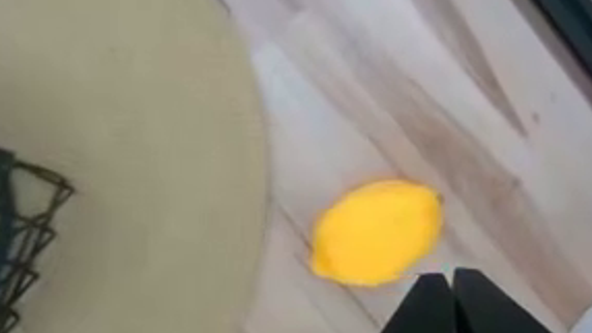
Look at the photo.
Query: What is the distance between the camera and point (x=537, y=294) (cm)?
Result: about 36.1 centimetres
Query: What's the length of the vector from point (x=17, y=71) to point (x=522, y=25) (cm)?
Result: about 26.6 centimetres
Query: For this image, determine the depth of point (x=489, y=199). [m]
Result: about 0.358 metres
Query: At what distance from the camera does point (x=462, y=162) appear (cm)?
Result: about 35.6 centimetres
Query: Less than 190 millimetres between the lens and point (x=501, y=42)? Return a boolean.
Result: false
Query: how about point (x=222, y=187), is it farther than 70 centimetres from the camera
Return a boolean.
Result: false
